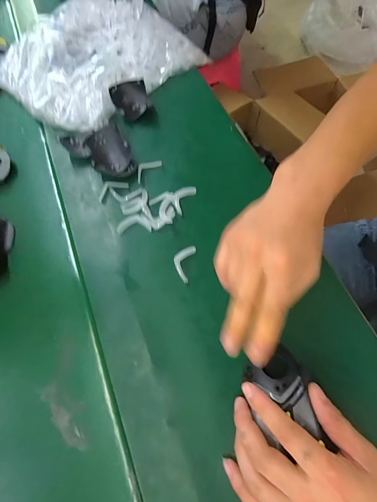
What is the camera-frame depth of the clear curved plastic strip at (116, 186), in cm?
39.0
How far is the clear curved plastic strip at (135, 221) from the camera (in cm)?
36.5
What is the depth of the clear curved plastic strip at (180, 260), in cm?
34.3
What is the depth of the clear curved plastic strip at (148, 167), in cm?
40.2
